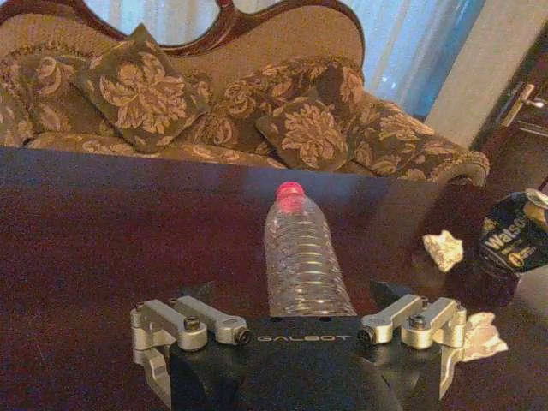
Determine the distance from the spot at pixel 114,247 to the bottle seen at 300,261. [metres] About 0.168 metres.
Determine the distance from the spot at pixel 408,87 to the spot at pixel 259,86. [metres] About 1.814 metres.
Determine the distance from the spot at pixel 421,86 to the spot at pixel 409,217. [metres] About 2.706 metres.
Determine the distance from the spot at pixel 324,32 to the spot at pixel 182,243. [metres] About 1.605 metres.
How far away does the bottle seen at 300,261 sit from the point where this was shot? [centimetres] Estimated at 25.9 centimetres.
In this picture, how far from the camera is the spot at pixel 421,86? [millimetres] Maybe 2797 millimetres.
